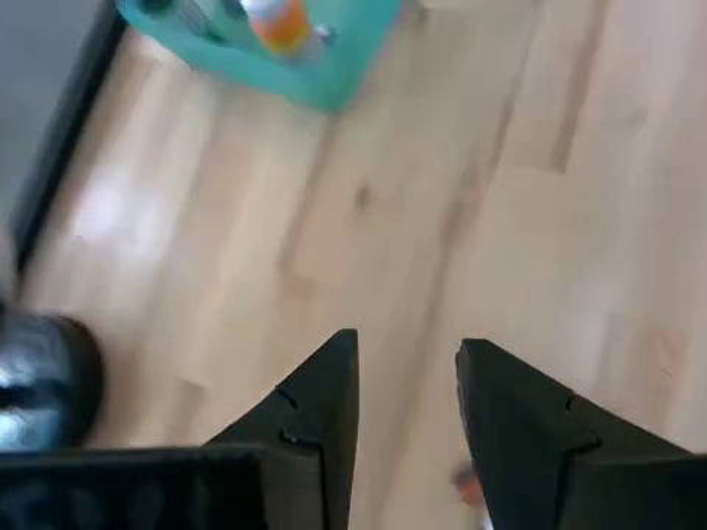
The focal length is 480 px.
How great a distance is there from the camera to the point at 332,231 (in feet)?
1.118

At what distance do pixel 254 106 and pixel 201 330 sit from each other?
0.592 ft

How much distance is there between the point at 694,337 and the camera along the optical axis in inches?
10.23

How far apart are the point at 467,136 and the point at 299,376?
0.282 meters

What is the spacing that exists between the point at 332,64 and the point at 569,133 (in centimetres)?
16.3

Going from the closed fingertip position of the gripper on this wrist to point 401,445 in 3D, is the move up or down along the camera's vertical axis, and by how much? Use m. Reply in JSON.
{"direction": "down", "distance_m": 0.093}

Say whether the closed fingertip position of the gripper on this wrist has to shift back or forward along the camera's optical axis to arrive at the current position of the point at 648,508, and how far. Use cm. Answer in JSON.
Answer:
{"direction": "back", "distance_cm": 6.5}

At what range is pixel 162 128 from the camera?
40.9 centimetres

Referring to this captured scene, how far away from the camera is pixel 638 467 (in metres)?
0.046

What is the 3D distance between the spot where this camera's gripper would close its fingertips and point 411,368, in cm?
20.2

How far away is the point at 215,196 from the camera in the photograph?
377mm

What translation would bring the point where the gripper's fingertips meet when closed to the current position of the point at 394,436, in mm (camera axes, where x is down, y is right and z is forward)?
(88, 12, 189)

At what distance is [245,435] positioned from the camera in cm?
6.2

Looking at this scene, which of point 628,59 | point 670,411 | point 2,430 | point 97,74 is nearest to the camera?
point 670,411

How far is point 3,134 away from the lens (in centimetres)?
46.1

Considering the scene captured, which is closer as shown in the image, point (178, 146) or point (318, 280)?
point (318, 280)

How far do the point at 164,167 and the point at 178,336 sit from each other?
0.467 ft

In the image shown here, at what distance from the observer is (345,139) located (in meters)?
0.354

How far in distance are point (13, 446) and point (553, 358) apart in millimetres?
380

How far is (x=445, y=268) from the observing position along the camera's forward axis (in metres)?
0.311

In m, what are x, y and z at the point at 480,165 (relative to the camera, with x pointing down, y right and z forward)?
(-0.067, 0.086, 0.318)

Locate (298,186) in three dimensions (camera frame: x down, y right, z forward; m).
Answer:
(-0.058, -0.041, 0.357)

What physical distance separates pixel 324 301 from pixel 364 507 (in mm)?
134

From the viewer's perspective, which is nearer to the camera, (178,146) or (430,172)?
(430,172)

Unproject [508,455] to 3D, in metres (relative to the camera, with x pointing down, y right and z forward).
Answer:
(0.031, 0.025, 0.076)

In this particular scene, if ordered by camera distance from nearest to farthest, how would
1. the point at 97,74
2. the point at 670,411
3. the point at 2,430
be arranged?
1. the point at 670,411
2. the point at 2,430
3. the point at 97,74

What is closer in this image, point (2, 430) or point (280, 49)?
point (280, 49)
